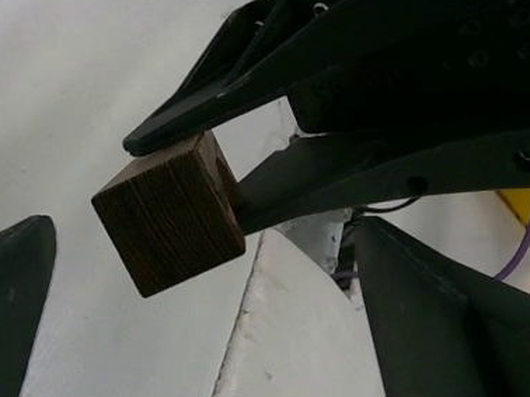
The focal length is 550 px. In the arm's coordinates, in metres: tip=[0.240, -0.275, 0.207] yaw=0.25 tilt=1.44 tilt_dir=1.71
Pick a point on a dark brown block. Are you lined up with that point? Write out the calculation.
Dark brown block: at (166, 209)
Where the gripper would land if lowered straight down: (167, 270)
Gap right in the image ≈ -0.007 m
Gap up in the image ≈ 0.013 m
Image right, in the arm's axes = (cos(yaw), sin(yaw)) = (cos(0.25), sin(0.25)) = (0.969, 0.247)
Image up, in the arm's axes = (-sin(yaw), cos(yaw)) = (-0.247, 0.969)
Move = gap right * image right + gap up * image up = -0.007 * (0.969, 0.247) + 0.013 * (-0.247, 0.969) = (-0.010, 0.011) m
New position = tip + move = (0.240, -0.275) + (-0.010, 0.011) = (0.230, -0.264) m
Length of the move = sqrt((-0.010)^2 + 0.011^2) = 0.015 m
Lined up (within 0.02 m)? 0.015 < 0.02, so yes
